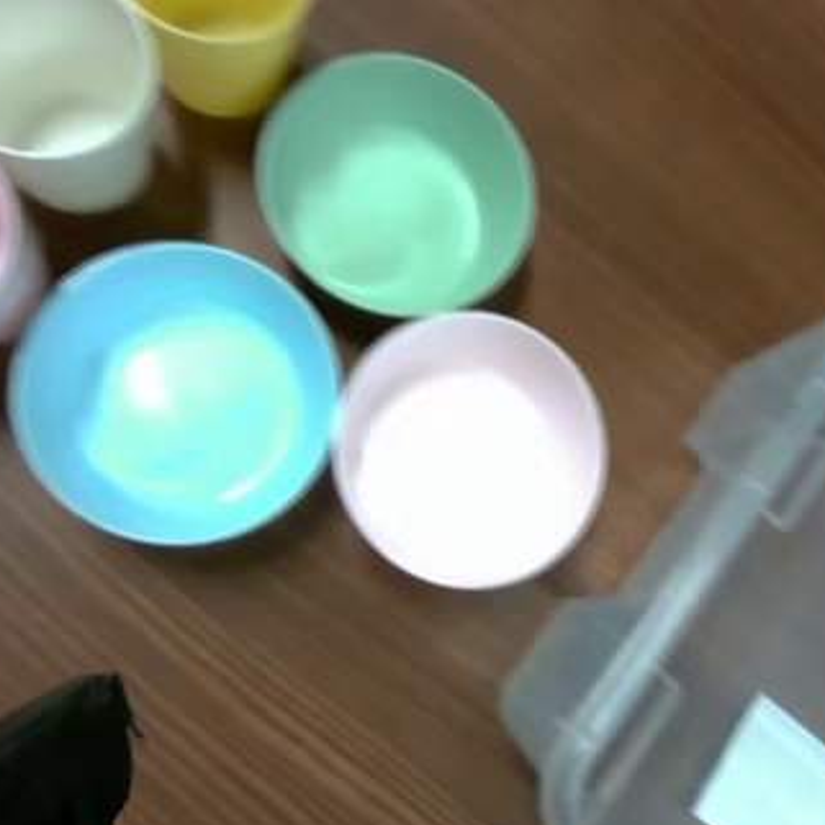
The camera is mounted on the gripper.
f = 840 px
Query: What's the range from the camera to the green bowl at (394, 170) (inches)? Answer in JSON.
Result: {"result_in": 16}
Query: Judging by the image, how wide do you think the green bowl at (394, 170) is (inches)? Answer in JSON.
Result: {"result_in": 5}
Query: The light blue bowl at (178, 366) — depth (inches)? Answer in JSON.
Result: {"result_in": 14}
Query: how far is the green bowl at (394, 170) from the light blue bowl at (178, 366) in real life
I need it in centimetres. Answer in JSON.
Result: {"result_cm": 14}
